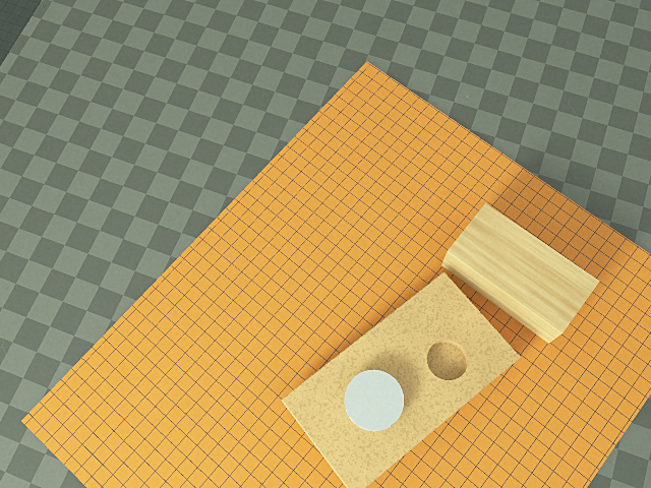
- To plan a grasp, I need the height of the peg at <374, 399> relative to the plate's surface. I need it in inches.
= 0.3
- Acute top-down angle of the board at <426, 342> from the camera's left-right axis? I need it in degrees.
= 38
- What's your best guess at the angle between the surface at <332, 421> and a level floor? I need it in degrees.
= 0
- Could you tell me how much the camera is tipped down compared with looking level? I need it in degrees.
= 69
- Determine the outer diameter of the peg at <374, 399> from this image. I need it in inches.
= 1.2
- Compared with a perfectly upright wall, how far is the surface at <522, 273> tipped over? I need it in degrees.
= 90
